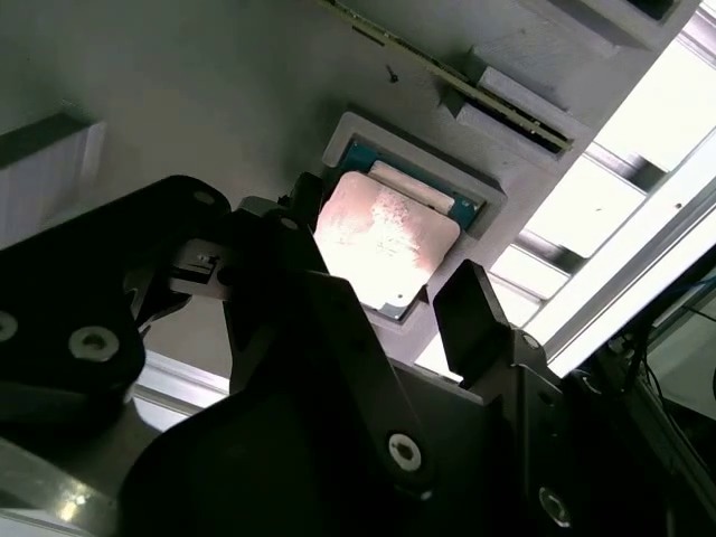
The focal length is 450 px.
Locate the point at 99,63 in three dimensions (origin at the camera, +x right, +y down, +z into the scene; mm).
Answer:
(-78, -61, 132)

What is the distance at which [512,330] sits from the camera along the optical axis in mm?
124

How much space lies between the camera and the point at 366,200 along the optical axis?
13.8 cm

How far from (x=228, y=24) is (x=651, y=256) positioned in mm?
170

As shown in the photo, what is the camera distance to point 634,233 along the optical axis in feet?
0.542

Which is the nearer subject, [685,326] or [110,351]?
[110,351]

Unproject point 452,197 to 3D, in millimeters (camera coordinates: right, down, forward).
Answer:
(30, -21, 141)

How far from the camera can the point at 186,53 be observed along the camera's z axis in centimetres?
13.0

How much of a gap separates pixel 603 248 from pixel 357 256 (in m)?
0.097

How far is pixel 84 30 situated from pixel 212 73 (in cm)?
3.8

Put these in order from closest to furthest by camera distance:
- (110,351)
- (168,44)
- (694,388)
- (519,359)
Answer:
(110,351), (519,359), (168,44), (694,388)

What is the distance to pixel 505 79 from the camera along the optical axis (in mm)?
111

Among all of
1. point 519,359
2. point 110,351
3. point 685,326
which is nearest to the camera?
point 110,351

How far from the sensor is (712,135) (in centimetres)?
14.5

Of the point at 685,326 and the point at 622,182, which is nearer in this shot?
the point at 622,182

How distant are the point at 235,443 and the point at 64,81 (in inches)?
5.18

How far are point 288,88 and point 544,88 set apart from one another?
0.254 ft

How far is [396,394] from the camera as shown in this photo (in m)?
0.075

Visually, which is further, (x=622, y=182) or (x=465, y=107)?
(x=622, y=182)

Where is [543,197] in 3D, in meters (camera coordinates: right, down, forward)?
(0.064, -0.023, 0.151)

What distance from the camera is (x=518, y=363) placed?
0.106 m

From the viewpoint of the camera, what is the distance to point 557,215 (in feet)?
0.530
